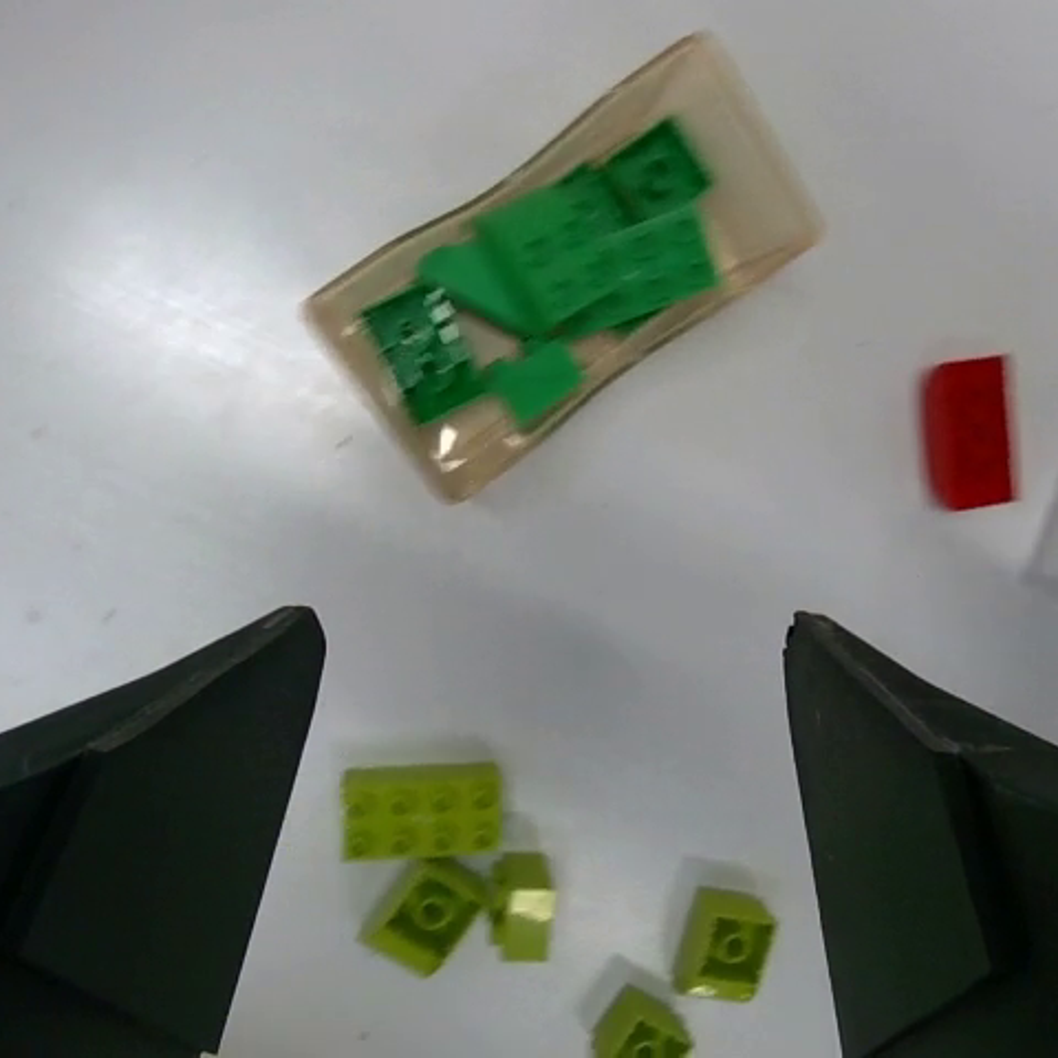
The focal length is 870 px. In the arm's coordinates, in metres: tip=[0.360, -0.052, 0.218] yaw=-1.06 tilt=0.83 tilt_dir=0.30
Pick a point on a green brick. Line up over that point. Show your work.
Green brick: pixel (428, 810)
Spot straight below the gripper: (446, 538)
Gap right in the image ~ -0.009 m
Gap up in the image ~ -0.106 m
Image right, in the arm's axes = (cos(yaw), sin(yaw)) = (cos(-1.06), sin(-1.06)) = (0.489, -0.872)
Image up, in the arm's axes = (-sin(yaw), cos(yaw)) = (0.872, 0.489)
Move = gap right * image right + gap up * image up = -0.009 * (0.489, -0.872) + (-0.106) * (0.872, 0.489) = (-0.097, -0.044) m
New position = tip + move = (0.360, -0.052) + (-0.097, -0.044) = (0.263, -0.096) m
Length of the move = sqrt((-0.097)**2 + (-0.044)**2) = 0.107 m
Lined up already (within 0.02 m)? 0.107 >= 0.02, so no
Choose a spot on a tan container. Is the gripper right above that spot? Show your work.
Tan container: pixel (761, 219)
Spot straight below the gripper: (446, 538)
Gap right in the image ~ 0.128 m
Gap up in the image ~ 0.132 m
Image right, in the arm's axes = (cos(yaw), sin(yaw)) = (cos(-1.06), sin(-1.06)) = (0.489, -0.872)
Image up, in the arm's axes = (-sin(yaw), cos(yaw)) = (0.872, 0.489)
Move = gap right * image right + gap up * image up = 0.128 * (0.489, -0.872) + 0.132 * (0.872, 0.489) = (0.178, -0.047) m
New position = tip + move = (0.360, -0.052) + (0.178, -0.047) = (0.538, -0.099) m
Length of the move = sqrt(0.178**2 + (-0.047)**2) = 0.184 m
Lined up (within 0.02 m)? 0.184 >= 0.02, so no
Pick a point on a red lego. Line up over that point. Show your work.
Red lego: pixel (966, 441)
Spot straight below the gripper: (446, 538)
Gap right in the image ~ 0.217 m
Gap up in the image ~ 0.041 m
Image right, in the arm's axes = (cos(yaw), sin(yaw)) = (cos(-1.06), sin(-1.06)) = (0.489, -0.872)
Image up, in the arm's axes = (-sin(yaw), cos(yaw)) = (0.872, 0.489)
Move = gap right * image right + gap up * image up = 0.217 * (0.489, -0.872) + 0.041 * (0.872, 0.489) = (0.142, -0.169) m
New position = tip + move = (0.360, -0.052) + (0.142, -0.169) = (0.502, -0.221) m
Length of the move = sqrt(0.142**2 + (-0.169)**2) = 0.221 m
Lined up already (within 0.02 m)? 0.221 >= 0.02, so no
